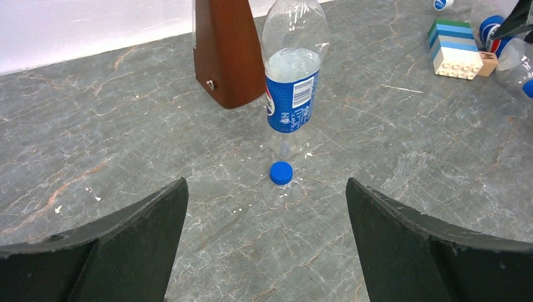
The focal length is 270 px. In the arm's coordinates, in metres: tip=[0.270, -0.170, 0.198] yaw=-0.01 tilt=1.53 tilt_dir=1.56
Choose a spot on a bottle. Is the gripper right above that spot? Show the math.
Bottle: at (295, 36)
Spot straight below the gripper: (268, 271)
Error right in the picture ≈ 0.024 m
Error up in the picture ≈ 0.140 m
Picture right, in the arm's axes = (cos(yaw), sin(yaw)) = (cos(-0.01), sin(-0.01)) = (1.000, -0.010)
Picture up, in the arm's axes = (-sin(yaw), cos(yaw)) = (0.010, 1.000)
Move = error right * picture right + error up * picture up = 0.024 * (1.000, -0.010) + 0.140 * (0.010, 1.000) = (0.025, 0.140) m
New position = tip + move = (0.270, -0.170) + (0.025, 0.140) = (0.295, -0.030) m
Distance to move = sqrt(0.025^2 + 0.140^2) = 0.142 m
Lined up (within 0.02 m)? 0.142 >= 0.02, so no
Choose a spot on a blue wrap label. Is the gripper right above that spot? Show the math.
Blue wrap label: at (289, 95)
Spot straight below the gripper: (268, 271)
Error right in the picture ≈ 0.022 m
Error up in the picture ≈ 0.138 m
Picture right, in the arm's axes = (cos(yaw), sin(yaw)) = (cos(-0.01), sin(-0.01)) = (1.000, -0.010)
Picture up, in the arm's axes = (-sin(yaw), cos(yaw)) = (0.010, 1.000)
Move = error right * picture right + error up * picture up = 0.022 * (1.000, -0.010) + 0.138 * (0.010, 1.000) = (0.023, 0.138) m
New position = tip + move = (0.270, -0.170) + (0.023, 0.138) = (0.293, -0.032) m
Distance to move = sqrt(0.023^2 + 0.138^2) = 0.140 m
Lined up (within 0.02 m)? 0.140 >= 0.02, so no
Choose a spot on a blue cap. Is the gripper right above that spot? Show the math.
Blue cap: at (280, 169)
Spot straight below the gripper: (268, 271)
Error right in the picture ≈ 0.016 m
Error up in the picture ≈ 0.122 m
Picture right, in the arm's axes = (cos(yaw), sin(yaw)) = (cos(-0.01), sin(-0.01)) = (1.000, -0.010)
Picture up, in the arm's axes = (-sin(yaw), cos(yaw)) = (0.010, 1.000)
Move = error right * picture right + error up * picture up = 0.016 * (1.000, -0.010) + 0.122 * (0.010, 1.000) = (0.017, 0.122) m
New position = tip + move = (0.270, -0.170) + (0.017, 0.122) = (0.287, -0.048) m
Distance to move = sqrt(0.017^2 + 0.122^2) = 0.123 m
Lined up (within 0.02 m)? 0.123 >= 0.02, so no
